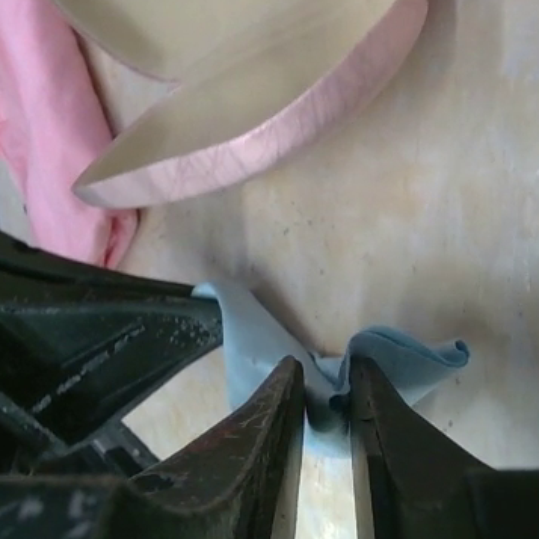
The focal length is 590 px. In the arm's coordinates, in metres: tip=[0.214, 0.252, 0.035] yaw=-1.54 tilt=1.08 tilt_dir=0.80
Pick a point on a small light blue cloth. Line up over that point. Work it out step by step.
Small light blue cloth: pixel (258, 341)
Going straight down, the gripper lands at: (406, 349)
Gap right in the picture: about -0.051 m
Gap up in the picture: about -0.007 m
Picture right, in the arm's axes = (cos(yaw), sin(yaw)) = (cos(-1.54), sin(-1.54)) = (0.031, -1.000)
Picture up, in the arm's axes = (-sin(yaw), cos(yaw)) = (1.000, 0.031)
Move = gap right * picture right + gap up * picture up = -0.051 * (0.031, -1.000) + (-0.007) * (1.000, 0.031) = (-0.009, 0.051) m
New position = tip + move = (0.214, 0.252) + (-0.009, 0.051) = (0.205, 0.303) m
Distance to move = sqrt((-0.009)^2 + 0.051^2) = 0.052 m
Already lined up (within 0.02 m)? 0.052 >= 0.02, so no
